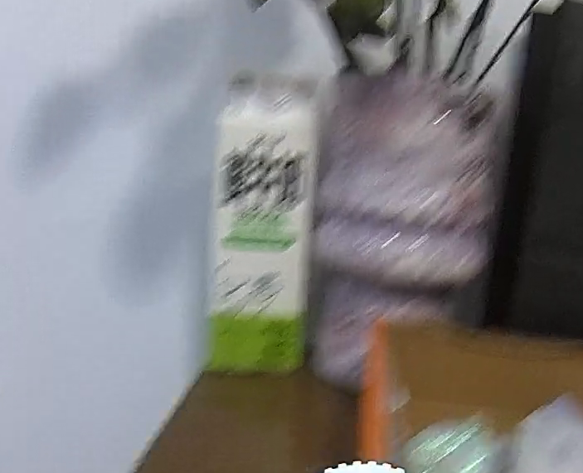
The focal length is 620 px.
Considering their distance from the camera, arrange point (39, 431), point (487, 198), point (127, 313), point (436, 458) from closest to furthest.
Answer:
1. point (436, 458)
2. point (487, 198)
3. point (127, 313)
4. point (39, 431)

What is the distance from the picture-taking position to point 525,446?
23.8cm

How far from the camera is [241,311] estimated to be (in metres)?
0.488

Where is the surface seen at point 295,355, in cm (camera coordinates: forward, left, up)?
(49.9, -0.3, -9.7)

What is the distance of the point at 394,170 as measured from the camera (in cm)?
42.5

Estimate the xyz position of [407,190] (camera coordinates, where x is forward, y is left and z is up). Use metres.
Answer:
(0.424, -0.079, 0.033)

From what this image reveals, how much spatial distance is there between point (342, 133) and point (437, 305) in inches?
5.84

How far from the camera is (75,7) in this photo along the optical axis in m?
0.578

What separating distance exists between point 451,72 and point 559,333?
211 millimetres

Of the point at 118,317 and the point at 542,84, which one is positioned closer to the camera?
the point at 542,84

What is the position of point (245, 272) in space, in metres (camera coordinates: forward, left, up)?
(0.482, 0.035, -0.027)

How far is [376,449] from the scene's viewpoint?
24.9cm

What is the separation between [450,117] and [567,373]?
202mm

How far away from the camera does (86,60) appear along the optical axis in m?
0.586

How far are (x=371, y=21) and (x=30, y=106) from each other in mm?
373

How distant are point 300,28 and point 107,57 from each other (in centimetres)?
19.1

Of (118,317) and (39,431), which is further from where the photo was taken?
(39,431)

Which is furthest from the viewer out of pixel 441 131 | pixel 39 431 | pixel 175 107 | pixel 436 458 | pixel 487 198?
pixel 39 431

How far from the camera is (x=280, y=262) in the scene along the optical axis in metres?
0.482

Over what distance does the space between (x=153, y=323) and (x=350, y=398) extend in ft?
0.827

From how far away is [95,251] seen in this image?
619 mm

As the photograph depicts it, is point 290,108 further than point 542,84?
Yes

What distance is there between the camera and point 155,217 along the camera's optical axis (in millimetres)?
601
